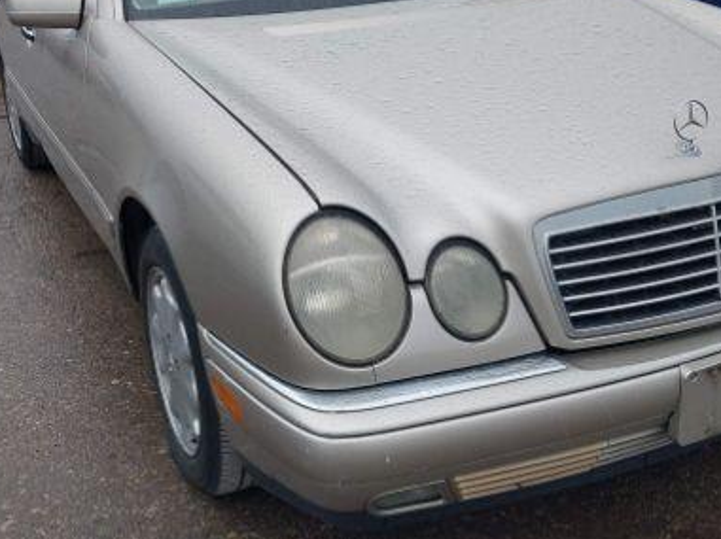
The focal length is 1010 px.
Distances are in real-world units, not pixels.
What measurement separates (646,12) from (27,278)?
8.25ft

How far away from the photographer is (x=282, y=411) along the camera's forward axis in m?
1.88

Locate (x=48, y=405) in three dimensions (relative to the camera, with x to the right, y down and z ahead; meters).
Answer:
(-0.95, 0.41, 3.07)

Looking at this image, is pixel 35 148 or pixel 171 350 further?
pixel 35 148

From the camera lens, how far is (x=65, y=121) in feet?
11.0

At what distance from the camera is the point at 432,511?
198 centimetres

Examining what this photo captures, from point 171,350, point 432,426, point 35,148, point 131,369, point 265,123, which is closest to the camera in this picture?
point 432,426

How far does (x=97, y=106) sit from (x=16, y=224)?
73.5 inches

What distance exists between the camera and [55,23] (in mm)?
2958

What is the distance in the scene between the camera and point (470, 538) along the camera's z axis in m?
2.44

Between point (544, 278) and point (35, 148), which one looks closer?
point (544, 278)

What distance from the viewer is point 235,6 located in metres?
2.91

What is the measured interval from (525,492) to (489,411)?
26 centimetres

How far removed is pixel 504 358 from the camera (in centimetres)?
192

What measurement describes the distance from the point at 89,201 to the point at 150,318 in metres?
0.68

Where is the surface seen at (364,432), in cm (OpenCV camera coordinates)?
(1, 29, 181)

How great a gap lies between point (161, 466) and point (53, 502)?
0.29 metres

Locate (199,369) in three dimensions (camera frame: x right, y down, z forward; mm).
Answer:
(-362, 225, 2276)

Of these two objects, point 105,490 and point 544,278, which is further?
point 105,490

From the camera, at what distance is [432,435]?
6.00 feet

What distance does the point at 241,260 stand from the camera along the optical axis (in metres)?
1.92

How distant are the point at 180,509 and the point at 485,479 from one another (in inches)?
37.7

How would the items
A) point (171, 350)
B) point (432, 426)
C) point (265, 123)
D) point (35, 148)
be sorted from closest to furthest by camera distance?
point (432, 426)
point (265, 123)
point (171, 350)
point (35, 148)
